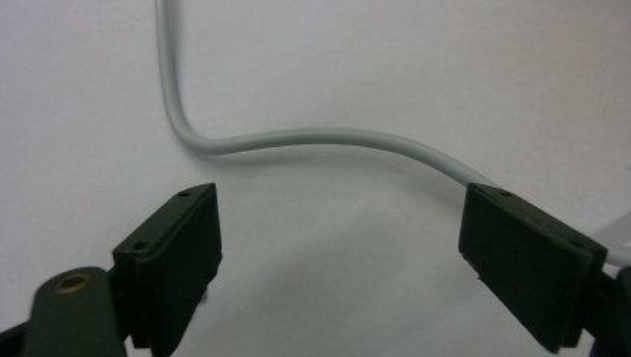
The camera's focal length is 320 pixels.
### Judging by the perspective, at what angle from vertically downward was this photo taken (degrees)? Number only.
25

